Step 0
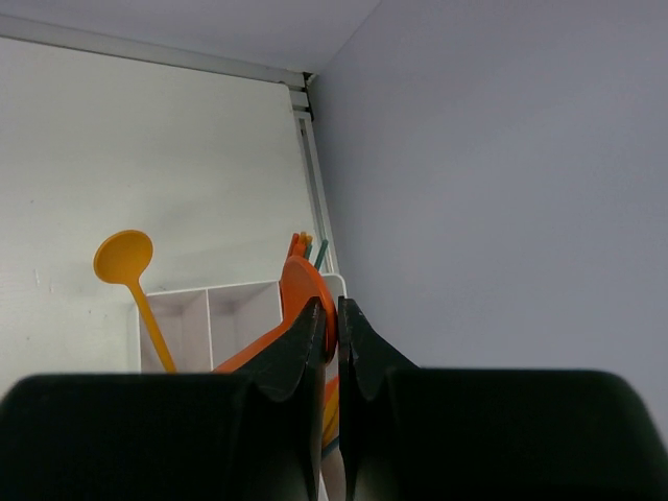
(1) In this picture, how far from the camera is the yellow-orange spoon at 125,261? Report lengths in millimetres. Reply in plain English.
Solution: The range from the camera to the yellow-orange spoon at 125,261 is 281 mm.
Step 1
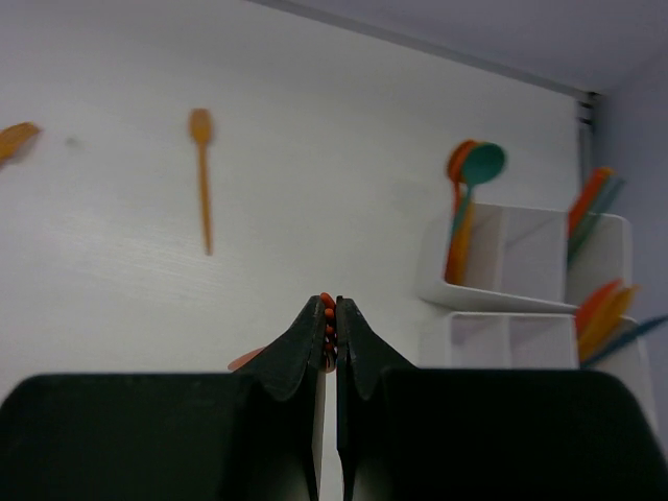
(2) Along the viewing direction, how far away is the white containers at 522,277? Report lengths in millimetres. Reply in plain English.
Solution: The white containers at 522,277 appear at a camera distance of 431 mm.
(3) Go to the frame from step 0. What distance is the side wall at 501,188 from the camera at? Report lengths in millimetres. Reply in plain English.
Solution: The camera sees the side wall at 501,188 at a depth of 349 mm.
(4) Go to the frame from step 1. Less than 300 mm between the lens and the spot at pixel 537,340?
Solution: No.
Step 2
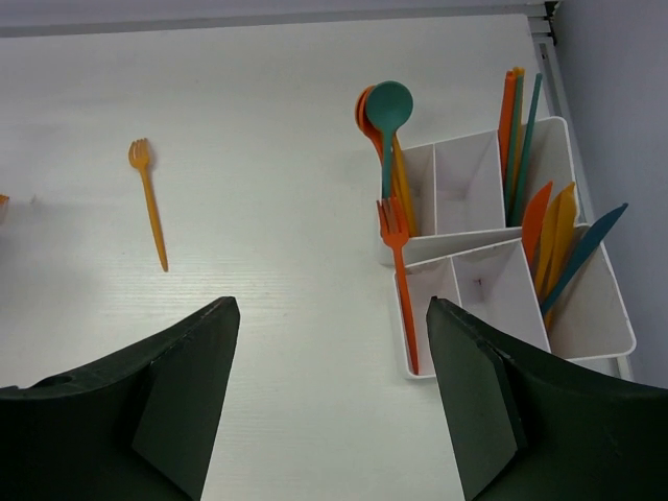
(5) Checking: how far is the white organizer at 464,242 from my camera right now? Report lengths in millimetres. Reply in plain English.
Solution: The estimated depth of the white organizer at 464,242 from the camera is 343 mm.
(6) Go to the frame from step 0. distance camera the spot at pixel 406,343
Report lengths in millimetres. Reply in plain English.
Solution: The estimated depth of the spot at pixel 406,343 from the camera is 454 mm.
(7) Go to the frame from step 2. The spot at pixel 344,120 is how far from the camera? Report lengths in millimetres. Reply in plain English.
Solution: The distance from the camera to the spot at pixel 344,120 is 496 mm.
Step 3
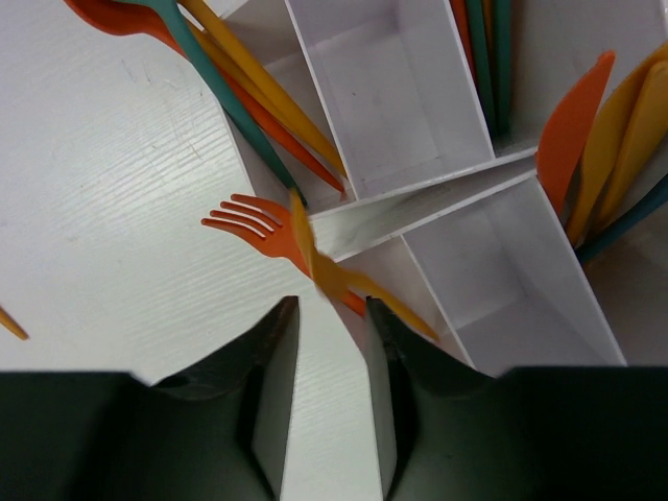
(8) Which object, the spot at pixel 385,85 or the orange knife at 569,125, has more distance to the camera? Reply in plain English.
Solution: Ranking the spot at pixel 385,85 and the orange knife at 569,125 by depth, the farther comes out as the spot at pixel 385,85.
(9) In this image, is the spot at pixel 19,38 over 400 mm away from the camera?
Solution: No.
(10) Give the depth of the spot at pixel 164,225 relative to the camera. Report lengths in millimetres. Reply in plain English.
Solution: From where the picture was taken, the spot at pixel 164,225 is about 274 mm away.
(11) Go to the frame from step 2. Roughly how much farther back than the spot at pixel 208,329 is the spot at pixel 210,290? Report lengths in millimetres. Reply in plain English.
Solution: From the camera, the spot at pixel 210,290 is more distant than the spot at pixel 208,329 by 317 mm.
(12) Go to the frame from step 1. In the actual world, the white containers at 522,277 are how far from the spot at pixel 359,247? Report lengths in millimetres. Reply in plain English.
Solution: The straight-line distance between the white containers at 522,277 and the spot at pixel 359,247 is 175 mm.
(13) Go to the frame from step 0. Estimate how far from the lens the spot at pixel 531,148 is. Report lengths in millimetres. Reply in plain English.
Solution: The distance between the lens and the spot at pixel 531,148 is 324 mm.
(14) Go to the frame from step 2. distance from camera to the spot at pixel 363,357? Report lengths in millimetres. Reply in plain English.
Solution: Judging by eye, the spot at pixel 363,357 is 404 mm from the camera.
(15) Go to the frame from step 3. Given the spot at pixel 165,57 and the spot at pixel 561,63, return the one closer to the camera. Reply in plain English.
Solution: Comparing how far the spot at pixel 165,57 and the spot at pixel 561,63 are from the camera, the nearer is the spot at pixel 561,63.
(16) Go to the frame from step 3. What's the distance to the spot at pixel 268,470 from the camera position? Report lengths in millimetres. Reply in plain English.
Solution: The spot at pixel 268,470 has a depth from the camera of 81 mm.
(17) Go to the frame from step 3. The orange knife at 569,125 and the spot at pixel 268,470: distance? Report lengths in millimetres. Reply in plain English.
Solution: distance from the orange knife at 569,125 to the spot at pixel 268,470 is roughly 115 mm
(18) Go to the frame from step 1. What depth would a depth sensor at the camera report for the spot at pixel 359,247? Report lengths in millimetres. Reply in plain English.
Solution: The distance from the camera to the spot at pixel 359,247 comes out to 462 mm.
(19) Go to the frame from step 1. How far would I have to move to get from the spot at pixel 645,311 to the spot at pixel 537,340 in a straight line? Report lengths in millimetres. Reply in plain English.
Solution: The estimated distance from the spot at pixel 537,340 to the spot at pixel 645,311 is 182 mm.
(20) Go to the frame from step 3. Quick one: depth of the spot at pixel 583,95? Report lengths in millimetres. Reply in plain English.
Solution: Measured from the camera, the spot at pixel 583,95 is 102 mm away.
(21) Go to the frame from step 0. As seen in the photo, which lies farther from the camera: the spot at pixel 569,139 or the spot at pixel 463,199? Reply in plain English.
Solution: For the spot at pixel 569,139 versus the spot at pixel 463,199, the deeper object is the spot at pixel 463,199.
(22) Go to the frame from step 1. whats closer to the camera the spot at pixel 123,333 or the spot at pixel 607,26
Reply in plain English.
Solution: For the spot at pixel 123,333 versus the spot at pixel 607,26, closer to the camera is the spot at pixel 123,333.
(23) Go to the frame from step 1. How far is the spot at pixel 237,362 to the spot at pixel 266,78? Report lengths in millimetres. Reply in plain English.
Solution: The distance from the spot at pixel 237,362 to the spot at pixel 266,78 is 336 mm.
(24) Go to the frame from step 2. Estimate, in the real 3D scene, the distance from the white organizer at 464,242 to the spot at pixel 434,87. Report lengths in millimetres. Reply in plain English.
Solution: Measured point to point, the white organizer at 464,242 and the spot at pixel 434,87 are 255 mm apart.
